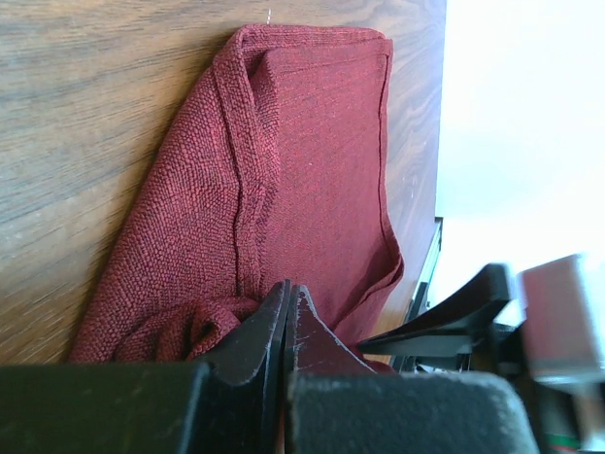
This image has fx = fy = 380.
From where this photo was taken, how far away is pixel (231,75)? -> 108 millimeters.
Camera distance of pixel (142,114)? -> 94 millimeters.
Say the depth of pixel (305,146). -> 172 millimeters.
Please determine whether pixel (96,295) is closer to the camera than pixel (542,242). -> Yep.
What's the distance between pixel (305,146) and pixel (542,242)? -> 674 millimeters.
Does pixel (283,340) or pixel (366,97) sit farther from the camera? -> Pixel (366,97).
Any idea how far pixel (366,97) is from pixel (96,295)? -> 200 millimeters.
Could you tell me how far apart pixel (231,75) and pixel (283,340) really are? -> 74 millimeters.
